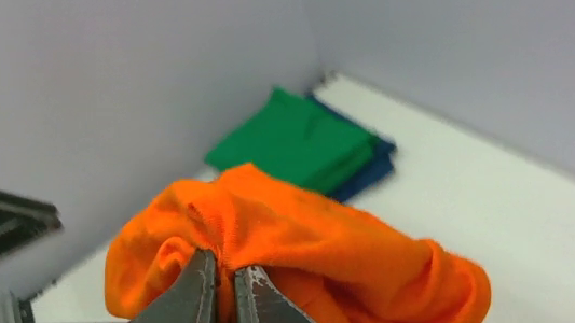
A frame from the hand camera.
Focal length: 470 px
How far apart are the jaw tips and the orange cloth at (375, 282), in millimeters?

45

